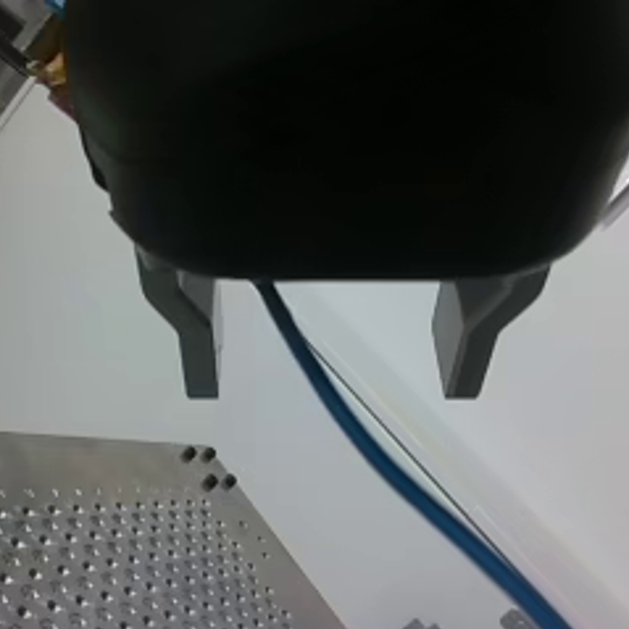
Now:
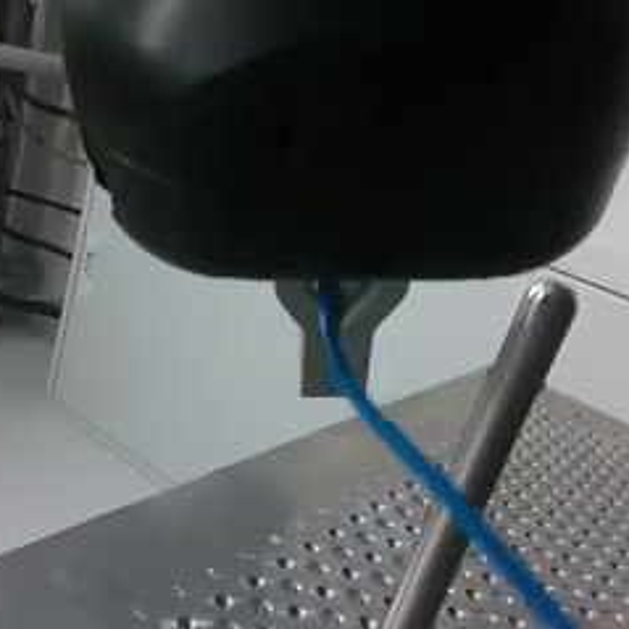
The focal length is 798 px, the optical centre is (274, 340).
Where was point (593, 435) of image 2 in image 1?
[237, 546]
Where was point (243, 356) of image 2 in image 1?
[58, 356]
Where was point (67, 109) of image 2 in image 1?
[19, 54]
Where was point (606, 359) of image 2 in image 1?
[363, 496]
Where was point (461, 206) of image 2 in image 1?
on the gripper
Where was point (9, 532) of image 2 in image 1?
out of view
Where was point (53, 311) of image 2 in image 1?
out of view
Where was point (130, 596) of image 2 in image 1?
out of view
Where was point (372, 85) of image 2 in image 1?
on the gripper
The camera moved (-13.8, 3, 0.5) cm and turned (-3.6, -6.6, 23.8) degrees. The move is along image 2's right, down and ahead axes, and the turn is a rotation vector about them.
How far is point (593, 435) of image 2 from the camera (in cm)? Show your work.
In image 1: (237, 546)
Lens distortion: small
Corrected for the turn = (237, 546) rotated by (3.6, 6.6, -23.8) degrees = (402, 475)
Shift in x = 402 - 593 = -191 px
Pixels from centre = 402 - 274 = 128 px
Depth = (focal length * move right - pixels from centre * move ahead) / shift = (798 * (-13.8) - 128 * 0.5) / (-191) = (-11012.4 - 64) / (-191) = -11076.4 / (-191) = 58.0 cm
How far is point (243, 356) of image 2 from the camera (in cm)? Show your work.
In image 1: (58, 356)
Lens distortion: small
Corrected for the turn = (58, 356) rotated by (3.6, 6.6, -23.8) degrees = (166, 373)
Shift in x = 166 - 243 = -77 px
Pixels from centre = 166 - 274 = -108 px
Depth = (focal length * move right - pixels from centre * move ahead) / shift = (798 * (-13.8) - (-108) * 0.5) / (-77) = (-11012.4 - (-54)) / (-77) = -10958.4 / (-77) = 142.3 cm
